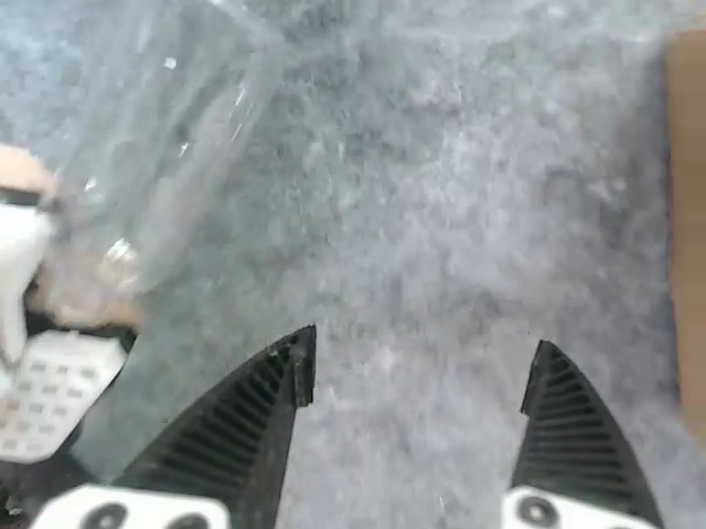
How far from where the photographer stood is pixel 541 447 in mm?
90

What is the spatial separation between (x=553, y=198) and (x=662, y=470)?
0.135 meters

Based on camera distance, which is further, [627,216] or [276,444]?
[627,216]

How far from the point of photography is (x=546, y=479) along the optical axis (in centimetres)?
8.3

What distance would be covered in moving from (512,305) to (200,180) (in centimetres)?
11.9

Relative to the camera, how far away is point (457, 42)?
150 mm

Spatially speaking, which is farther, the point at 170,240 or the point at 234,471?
the point at 170,240

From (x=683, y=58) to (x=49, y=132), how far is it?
0.195 meters

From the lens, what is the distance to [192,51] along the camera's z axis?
150mm

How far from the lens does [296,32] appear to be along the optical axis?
0.486 feet

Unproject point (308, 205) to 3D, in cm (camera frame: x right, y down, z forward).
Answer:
(-1.8, -2.0, 16.9)

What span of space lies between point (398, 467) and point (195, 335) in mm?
101

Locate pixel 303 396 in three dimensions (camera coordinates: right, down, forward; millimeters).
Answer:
(-15, 33, 126)

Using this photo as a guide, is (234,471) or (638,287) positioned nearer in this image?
(234,471)

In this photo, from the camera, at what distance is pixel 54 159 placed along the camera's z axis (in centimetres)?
16.2

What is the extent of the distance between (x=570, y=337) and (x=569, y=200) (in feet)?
0.177

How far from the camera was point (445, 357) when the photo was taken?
0.191 meters

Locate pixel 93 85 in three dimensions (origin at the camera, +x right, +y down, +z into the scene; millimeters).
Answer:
(-83, -55, 154)

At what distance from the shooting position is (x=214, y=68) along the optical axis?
152mm

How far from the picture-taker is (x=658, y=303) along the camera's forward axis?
7.22 inches

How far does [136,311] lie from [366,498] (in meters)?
0.125
